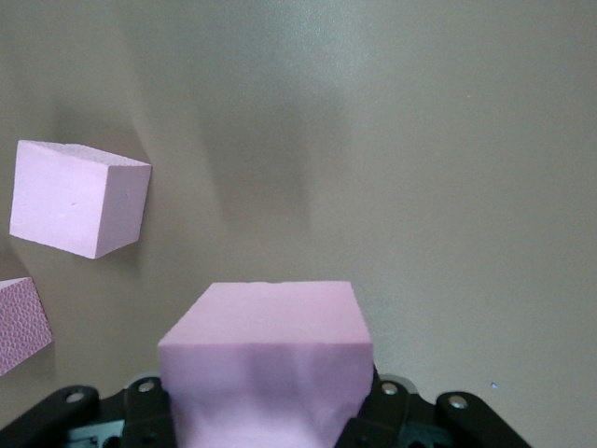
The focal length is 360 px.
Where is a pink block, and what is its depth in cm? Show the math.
Location: (266, 363)
Edge pixels: (160, 364), (372, 364)
Size in pixels = 372 − 160 = 212 px
Physical size ≈ 6.5 cm
Distance = focal length × physical size / size in pixels = 360 × 6.5 / 212 = 11.0 cm
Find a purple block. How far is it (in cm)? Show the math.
Location: (25, 333)
Edge pixels: (26, 278), (26, 358)
Size in pixels = 358 − 278 = 80 px
Physical size ≈ 6.4 cm
Distance = focal length × physical size / size in pixels = 360 × 6.4 / 80 = 28.8 cm
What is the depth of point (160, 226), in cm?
29.0
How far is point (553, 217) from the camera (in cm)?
27.2
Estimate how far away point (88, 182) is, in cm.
22.6
